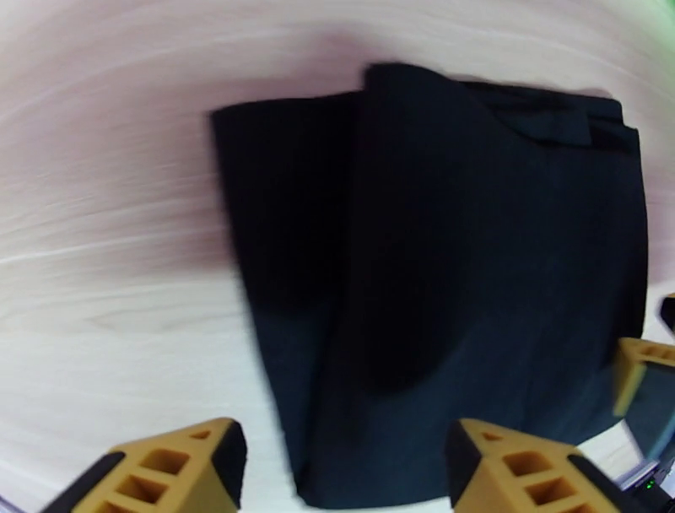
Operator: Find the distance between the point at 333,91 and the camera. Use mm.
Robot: 139
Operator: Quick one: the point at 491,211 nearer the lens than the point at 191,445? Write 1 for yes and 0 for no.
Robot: 0
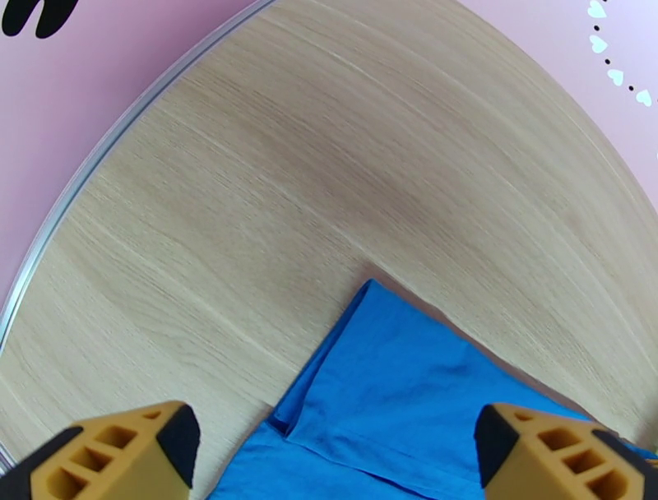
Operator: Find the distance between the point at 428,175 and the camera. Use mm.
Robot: 257
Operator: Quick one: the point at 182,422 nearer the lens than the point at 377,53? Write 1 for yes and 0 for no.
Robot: 1
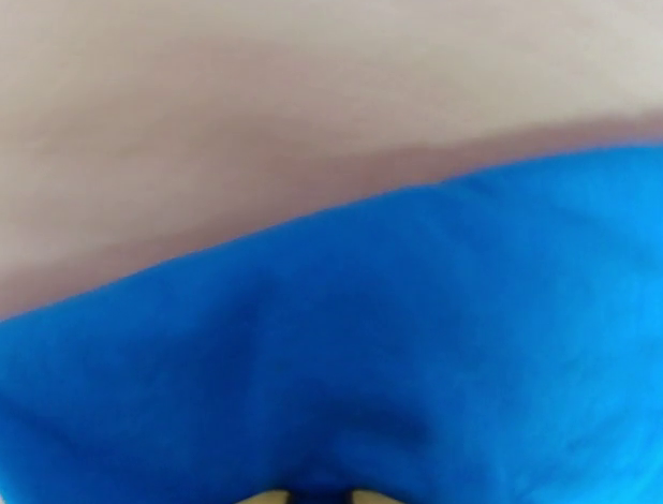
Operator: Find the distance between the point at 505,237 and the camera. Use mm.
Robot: 90
